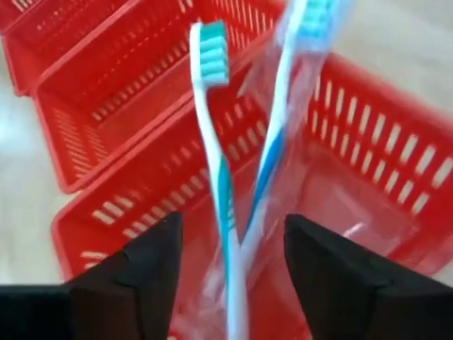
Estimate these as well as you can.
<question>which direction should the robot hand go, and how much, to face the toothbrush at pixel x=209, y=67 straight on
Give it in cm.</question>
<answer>left: 0.7 centimetres, up: 5.1 centimetres</answer>
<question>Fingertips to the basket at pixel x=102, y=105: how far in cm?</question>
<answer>18.5 centimetres</answer>
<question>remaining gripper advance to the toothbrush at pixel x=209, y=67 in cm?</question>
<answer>5.6 centimetres</answer>
